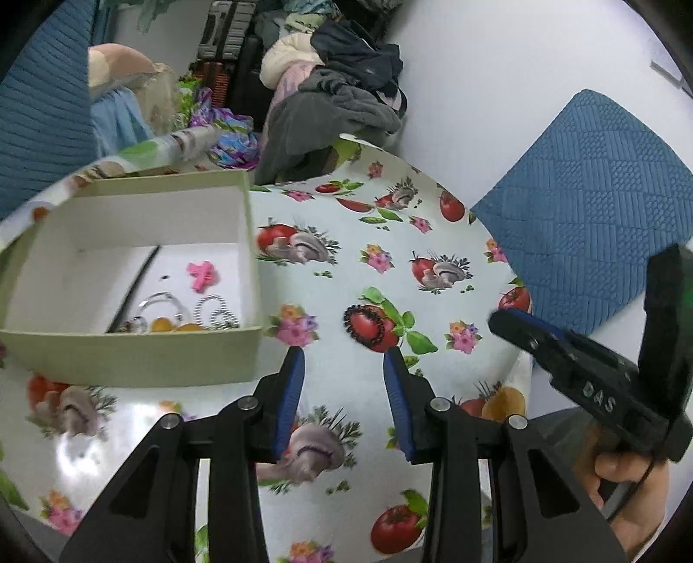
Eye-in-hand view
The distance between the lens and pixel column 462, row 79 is 59.2cm.
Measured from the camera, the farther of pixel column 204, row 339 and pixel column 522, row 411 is pixel column 522, row 411.
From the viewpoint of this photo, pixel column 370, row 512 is 19.2cm away.
